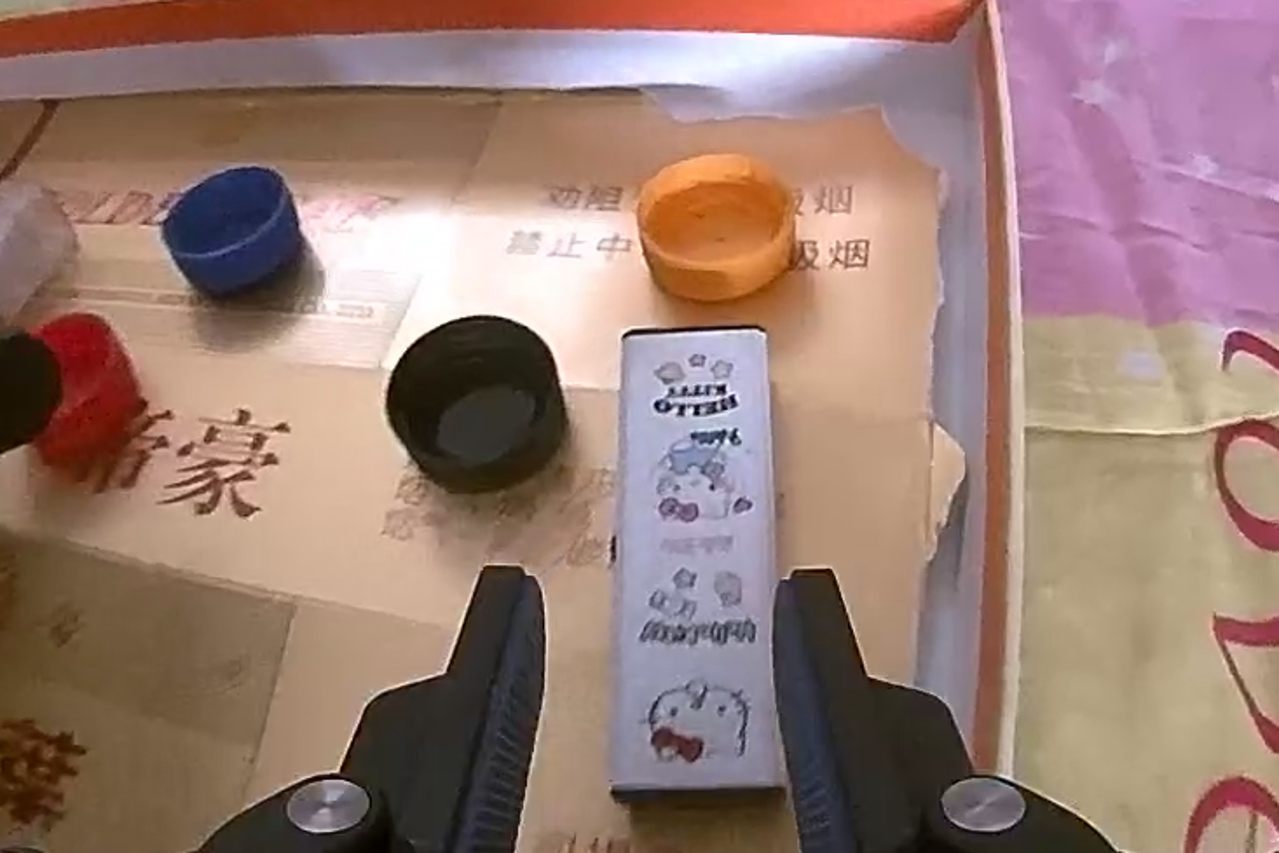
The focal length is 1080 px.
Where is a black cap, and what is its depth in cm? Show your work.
Pixel: (478, 402)
Endpoints: (401, 444), (556, 367)
Span in the image = sqrt((556 - 401)**2 + (444 - 367)**2) = 173 px
Actual span ~ 3.0 cm
Depth = focal length * actual span / span in the image = 1080 * 3.0 / 173 = 18.7 cm
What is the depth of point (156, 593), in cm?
17.5
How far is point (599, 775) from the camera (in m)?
0.152
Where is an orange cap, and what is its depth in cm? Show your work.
Pixel: (718, 222)
Endpoints: (637, 231), (798, 226)
Span in the image = sqrt((798 - 637)**2 + (231 - 226)**2) = 161 px
Actual span ~ 3.1 cm
Depth = focal length * actual span / span in the image = 1080 * 3.1 / 161 = 20.8 cm
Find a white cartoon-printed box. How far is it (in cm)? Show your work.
Pixel: (697, 559)
Endpoints: (613, 564), (776, 559)
Span in the image = sqrt((776 - 613)**2 + (564 - 559)**2) = 163 px
Actual span ~ 2.4 cm
Depth = focal length * actual span / span in the image = 1080 * 2.4 / 163 = 15.9 cm
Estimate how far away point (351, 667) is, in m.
0.164
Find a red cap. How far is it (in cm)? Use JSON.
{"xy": [86, 384], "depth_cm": 19.1}
